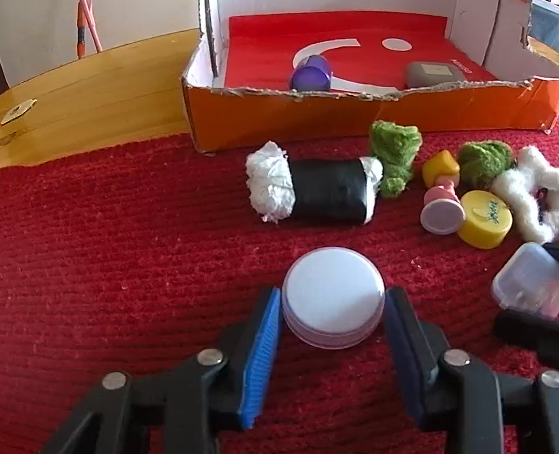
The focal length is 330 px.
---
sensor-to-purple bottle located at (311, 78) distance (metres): 0.192
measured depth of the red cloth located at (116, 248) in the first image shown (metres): 0.150
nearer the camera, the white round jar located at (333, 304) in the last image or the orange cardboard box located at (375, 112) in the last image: white round jar
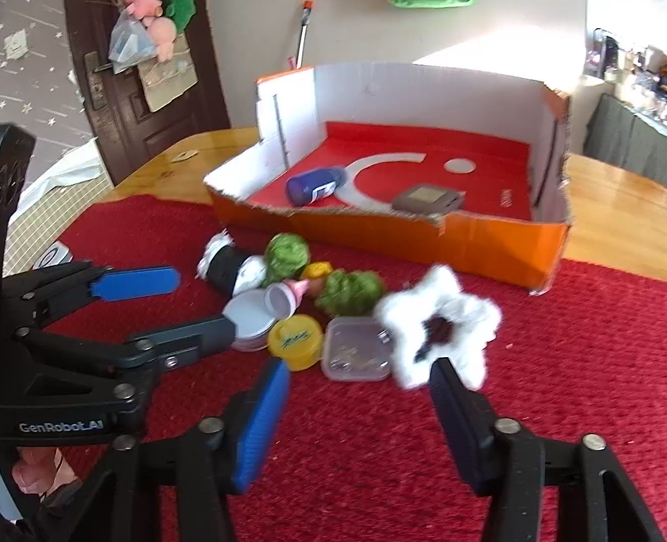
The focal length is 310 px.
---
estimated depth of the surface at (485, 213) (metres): 0.231
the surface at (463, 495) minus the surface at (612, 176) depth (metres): -0.191
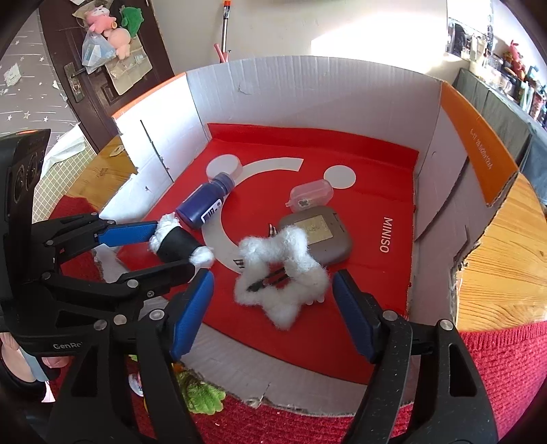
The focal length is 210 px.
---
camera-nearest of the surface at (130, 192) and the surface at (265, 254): surface at (265, 254)
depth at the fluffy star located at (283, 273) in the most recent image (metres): 0.131
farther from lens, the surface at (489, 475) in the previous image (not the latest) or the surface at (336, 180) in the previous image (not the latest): surface at (336, 180) in the previous image (not the latest)
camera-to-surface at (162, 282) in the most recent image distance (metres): 0.113
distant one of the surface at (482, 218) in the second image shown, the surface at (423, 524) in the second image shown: surface at (482, 218) in the second image shown
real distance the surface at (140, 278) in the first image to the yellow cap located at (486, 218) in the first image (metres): 0.161
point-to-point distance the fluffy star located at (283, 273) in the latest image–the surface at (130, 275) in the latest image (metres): 0.094
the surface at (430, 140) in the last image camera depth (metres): 0.144
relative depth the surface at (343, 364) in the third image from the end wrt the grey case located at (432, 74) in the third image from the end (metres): -0.097
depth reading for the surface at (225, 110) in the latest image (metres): 0.226
